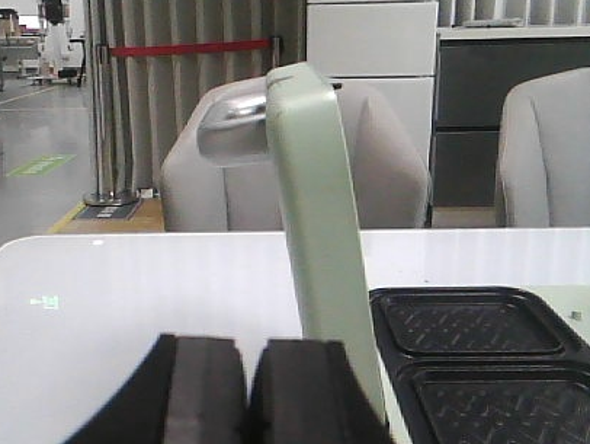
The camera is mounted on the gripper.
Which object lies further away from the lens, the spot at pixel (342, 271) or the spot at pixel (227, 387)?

spot at pixel (342, 271)

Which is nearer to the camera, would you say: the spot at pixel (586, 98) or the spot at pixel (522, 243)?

spot at pixel (522, 243)

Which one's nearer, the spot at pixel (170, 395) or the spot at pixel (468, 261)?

spot at pixel (170, 395)

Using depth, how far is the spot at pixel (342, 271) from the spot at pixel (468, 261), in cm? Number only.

55

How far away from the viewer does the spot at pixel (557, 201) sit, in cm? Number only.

137

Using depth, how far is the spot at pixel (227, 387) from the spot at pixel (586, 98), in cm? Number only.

145

